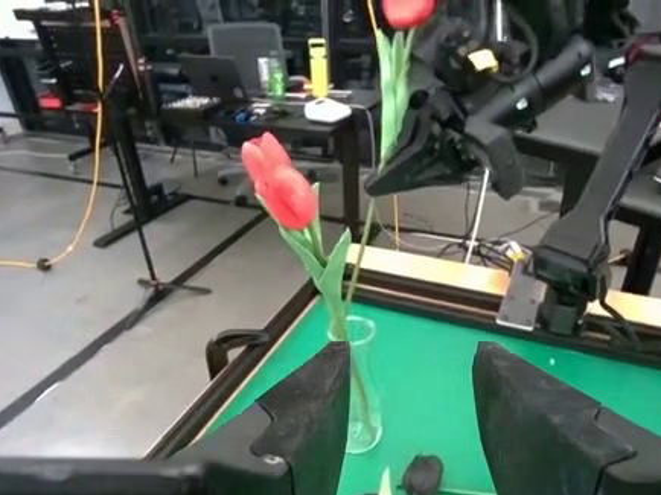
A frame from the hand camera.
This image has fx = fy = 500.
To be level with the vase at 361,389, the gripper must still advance 33.1 cm.
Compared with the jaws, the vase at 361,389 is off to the left.
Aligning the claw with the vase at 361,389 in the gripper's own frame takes 1.8 cm to the left and 21.7 cm down.
